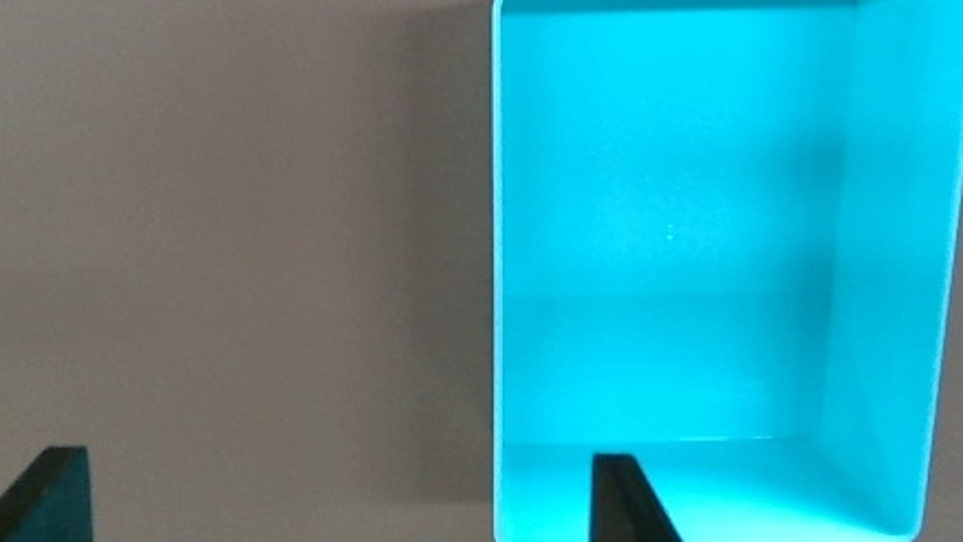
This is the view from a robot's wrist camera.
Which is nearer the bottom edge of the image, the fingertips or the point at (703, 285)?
the fingertips
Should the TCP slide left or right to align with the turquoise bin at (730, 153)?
right
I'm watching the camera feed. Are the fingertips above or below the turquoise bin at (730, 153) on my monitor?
below
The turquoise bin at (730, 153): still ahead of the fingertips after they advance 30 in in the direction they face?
no
